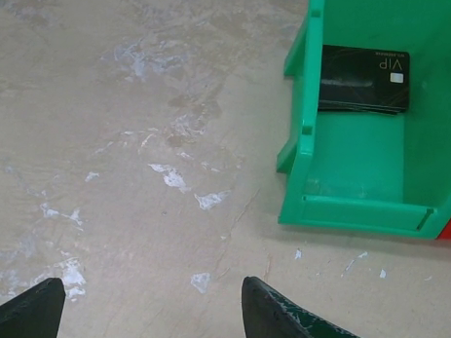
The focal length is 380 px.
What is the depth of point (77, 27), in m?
0.364
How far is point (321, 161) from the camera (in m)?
0.329
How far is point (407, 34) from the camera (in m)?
0.309
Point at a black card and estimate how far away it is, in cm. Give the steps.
Location: (363, 80)
Endpoints: (363, 110), (366, 49)
Apparent size = sqrt((366 - 363)^2 + (110 - 49)^2) = 61 px
True size: about 5.5 cm
Distance from the camera = focal length * true size / apparent size = 380 * 5.5 / 61 = 34.3 cm
